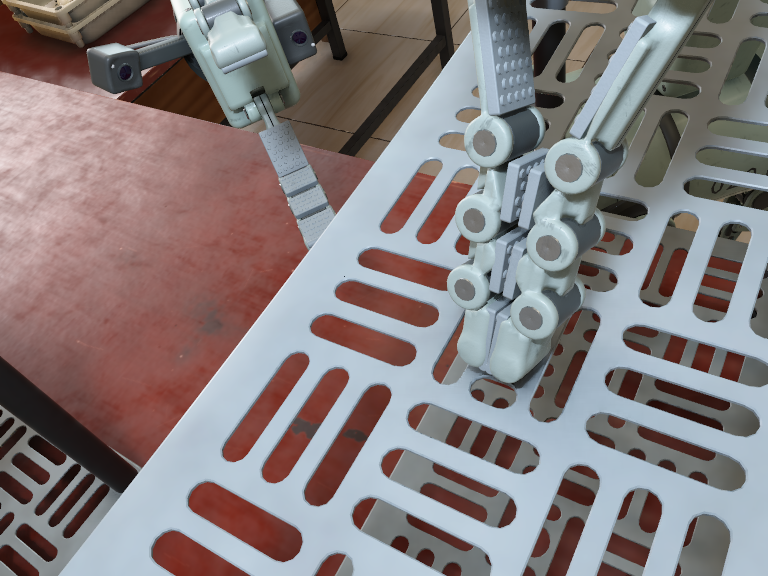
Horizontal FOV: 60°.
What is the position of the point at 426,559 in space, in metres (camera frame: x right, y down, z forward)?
(0.030, 0.190, 0.464)

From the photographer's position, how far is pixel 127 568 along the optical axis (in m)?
0.21

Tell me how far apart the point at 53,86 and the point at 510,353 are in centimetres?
102.7

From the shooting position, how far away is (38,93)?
1.01 meters

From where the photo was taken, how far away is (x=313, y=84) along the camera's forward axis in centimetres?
223.8

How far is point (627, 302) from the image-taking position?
0.24m

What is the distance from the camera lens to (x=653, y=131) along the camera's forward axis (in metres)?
0.29

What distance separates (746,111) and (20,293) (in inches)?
28.28

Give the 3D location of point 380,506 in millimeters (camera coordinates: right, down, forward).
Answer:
(-2, 142, 432)

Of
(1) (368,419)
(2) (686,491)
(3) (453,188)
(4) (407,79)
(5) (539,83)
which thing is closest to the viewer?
(2) (686,491)

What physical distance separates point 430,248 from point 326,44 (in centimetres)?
228.8

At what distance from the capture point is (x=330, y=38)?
2.24 m

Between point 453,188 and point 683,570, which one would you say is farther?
point 453,188

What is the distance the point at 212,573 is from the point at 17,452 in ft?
0.68

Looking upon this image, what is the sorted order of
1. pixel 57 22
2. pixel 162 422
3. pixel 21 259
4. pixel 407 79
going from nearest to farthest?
pixel 162 422 < pixel 21 259 < pixel 57 22 < pixel 407 79

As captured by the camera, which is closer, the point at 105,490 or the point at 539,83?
the point at 539,83

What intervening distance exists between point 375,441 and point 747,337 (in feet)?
0.42

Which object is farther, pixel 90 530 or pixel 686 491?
pixel 90 530

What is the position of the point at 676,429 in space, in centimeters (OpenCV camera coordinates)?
(9.1, 4.4, 20.5)

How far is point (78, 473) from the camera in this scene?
0.53 m

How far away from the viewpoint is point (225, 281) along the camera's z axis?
2.218ft

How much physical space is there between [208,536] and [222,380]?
0.196ft

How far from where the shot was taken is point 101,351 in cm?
65.1
